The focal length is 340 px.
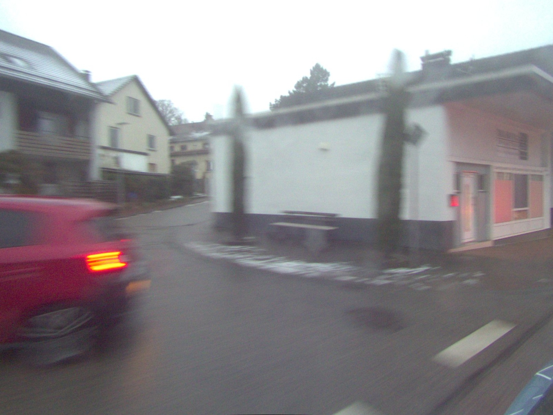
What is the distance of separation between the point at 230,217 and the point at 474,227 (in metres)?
7.57

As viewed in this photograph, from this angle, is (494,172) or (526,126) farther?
(526,126)

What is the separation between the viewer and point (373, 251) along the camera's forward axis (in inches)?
321

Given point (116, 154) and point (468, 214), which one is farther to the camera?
point (116, 154)

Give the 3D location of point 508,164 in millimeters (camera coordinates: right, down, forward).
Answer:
(7878, -1402, 11749)

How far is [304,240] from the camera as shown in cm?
1042

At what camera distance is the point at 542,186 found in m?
13.7

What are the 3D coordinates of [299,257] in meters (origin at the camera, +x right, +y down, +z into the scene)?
(0.52, 1.12, 7.99)

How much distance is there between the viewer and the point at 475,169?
10.6 meters

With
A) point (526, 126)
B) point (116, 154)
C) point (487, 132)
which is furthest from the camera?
point (116, 154)

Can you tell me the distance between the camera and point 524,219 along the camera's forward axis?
12694mm

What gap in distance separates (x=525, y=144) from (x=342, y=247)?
30.1 ft

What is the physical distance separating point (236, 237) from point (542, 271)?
737 cm

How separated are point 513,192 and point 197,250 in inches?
428

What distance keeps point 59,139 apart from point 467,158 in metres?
21.0

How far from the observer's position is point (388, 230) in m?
7.53

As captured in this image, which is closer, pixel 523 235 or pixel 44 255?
pixel 44 255

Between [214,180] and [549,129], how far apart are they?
45.5 ft

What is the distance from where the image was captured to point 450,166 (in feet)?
30.9

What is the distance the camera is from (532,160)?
1363 centimetres

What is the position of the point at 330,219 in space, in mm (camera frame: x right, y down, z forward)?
(1636, 358, 10539)

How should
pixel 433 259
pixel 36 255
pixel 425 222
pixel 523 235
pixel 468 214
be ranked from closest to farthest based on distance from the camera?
pixel 36 255 < pixel 433 259 < pixel 425 222 < pixel 468 214 < pixel 523 235

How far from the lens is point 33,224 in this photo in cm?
331
